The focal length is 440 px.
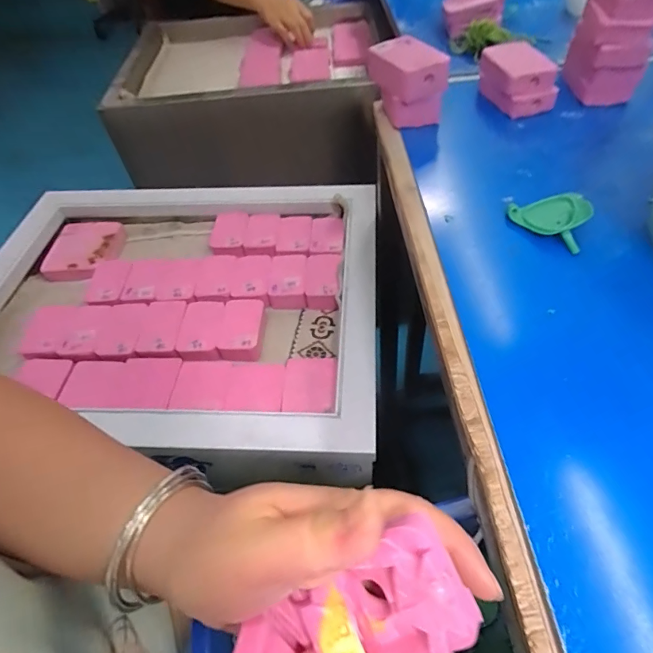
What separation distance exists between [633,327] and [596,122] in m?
0.248

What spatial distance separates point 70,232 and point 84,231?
0.018 meters

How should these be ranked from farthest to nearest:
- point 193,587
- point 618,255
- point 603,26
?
1. point 603,26
2. point 618,255
3. point 193,587

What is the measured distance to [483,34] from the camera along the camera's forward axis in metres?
0.501

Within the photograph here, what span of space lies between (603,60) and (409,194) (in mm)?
216

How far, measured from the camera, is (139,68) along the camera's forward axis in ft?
3.109

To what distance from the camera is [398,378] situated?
0.927 m

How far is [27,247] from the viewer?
0.613m

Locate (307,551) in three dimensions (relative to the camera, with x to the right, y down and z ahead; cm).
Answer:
(-0.6, 7.6, 14.7)

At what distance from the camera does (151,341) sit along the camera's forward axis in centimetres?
49.7

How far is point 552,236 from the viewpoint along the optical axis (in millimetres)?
301

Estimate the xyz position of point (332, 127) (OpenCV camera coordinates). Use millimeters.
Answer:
(10, -352, 773)

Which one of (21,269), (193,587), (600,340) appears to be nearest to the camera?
(193,587)

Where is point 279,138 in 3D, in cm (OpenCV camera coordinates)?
(-8.6, -34.4, 79.9)

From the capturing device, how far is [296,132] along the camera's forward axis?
2.549ft

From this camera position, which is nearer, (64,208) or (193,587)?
(193,587)

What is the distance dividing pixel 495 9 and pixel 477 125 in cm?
23.8

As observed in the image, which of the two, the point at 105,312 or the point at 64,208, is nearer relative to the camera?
the point at 105,312

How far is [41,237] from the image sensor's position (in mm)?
624

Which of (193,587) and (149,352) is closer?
(193,587)

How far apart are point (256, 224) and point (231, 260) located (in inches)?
2.89

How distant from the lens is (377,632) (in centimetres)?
16.5

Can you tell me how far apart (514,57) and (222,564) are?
46.3cm
